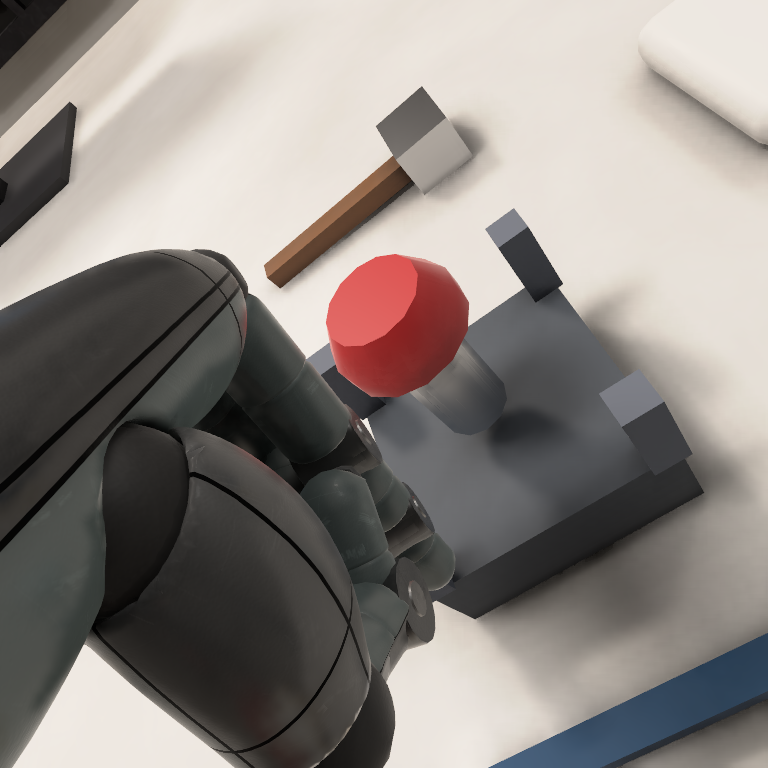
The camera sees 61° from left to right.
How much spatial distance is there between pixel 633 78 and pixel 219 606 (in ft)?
1.493

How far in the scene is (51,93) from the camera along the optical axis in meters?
1.358

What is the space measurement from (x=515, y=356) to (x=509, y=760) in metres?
0.175

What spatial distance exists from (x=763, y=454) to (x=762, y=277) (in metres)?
0.092

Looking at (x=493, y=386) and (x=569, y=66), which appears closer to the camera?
(x=493, y=386)

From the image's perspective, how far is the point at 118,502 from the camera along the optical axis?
81mm

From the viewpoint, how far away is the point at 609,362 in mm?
290

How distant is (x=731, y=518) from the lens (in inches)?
10.82

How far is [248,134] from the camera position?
724 millimetres

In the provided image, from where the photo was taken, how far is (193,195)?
0.728m

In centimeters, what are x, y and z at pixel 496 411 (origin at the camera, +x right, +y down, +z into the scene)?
(4.8, 1.2, 28.1)

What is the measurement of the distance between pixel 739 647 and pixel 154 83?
105.8cm

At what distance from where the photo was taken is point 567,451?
0.281 metres

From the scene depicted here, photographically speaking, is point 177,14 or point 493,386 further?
point 177,14

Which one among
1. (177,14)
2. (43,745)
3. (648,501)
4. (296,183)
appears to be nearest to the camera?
(648,501)

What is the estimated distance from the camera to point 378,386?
23.6 centimetres

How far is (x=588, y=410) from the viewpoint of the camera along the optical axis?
28.4cm

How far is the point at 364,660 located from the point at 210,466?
0.144 ft

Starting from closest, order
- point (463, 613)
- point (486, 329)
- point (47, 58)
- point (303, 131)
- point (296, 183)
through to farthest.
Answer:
point (463, 613) < point (486, 329) < point (296, 183) < point (303, 131) < point (47, 58)

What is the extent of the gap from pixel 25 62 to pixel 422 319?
104.97 inches

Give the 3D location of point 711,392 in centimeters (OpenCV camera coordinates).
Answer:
(15.2, 0.4, 30.5)

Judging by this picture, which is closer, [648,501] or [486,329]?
[648,501]

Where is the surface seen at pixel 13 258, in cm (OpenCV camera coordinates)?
(-55.1, -18.7, 97.6)
